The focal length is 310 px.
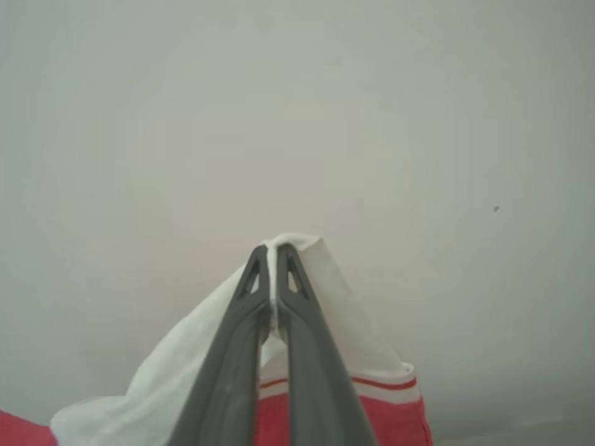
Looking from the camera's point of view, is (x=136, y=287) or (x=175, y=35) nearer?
(x=175, y=35)

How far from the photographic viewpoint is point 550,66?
0.334 metres

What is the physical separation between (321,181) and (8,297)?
0.565 meters

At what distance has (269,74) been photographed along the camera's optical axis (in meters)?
0.357

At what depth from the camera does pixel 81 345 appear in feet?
1.609

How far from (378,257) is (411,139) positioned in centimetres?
15.0

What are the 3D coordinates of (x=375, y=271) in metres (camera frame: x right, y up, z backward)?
(0.106, -0.066, -0.411)

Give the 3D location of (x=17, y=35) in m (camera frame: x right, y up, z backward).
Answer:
(-0.350, 0.235, -0.367)

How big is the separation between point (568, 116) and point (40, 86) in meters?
0.636

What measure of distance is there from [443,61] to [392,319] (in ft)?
1.056

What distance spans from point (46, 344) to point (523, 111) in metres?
0.788

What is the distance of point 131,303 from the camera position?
0.459m

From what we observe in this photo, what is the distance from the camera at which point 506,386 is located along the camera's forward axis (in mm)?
436

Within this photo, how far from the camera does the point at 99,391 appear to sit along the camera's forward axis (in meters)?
0.514

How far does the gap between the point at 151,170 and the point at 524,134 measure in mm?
454

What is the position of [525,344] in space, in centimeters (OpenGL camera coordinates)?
(31.9, -16.9, -41.8)

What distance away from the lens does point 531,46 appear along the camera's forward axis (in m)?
0.330

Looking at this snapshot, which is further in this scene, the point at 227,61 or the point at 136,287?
the point at 136,287

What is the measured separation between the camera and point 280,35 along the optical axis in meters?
0.340

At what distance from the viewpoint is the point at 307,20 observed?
0.335m

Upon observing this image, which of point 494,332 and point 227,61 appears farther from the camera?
point 494,332
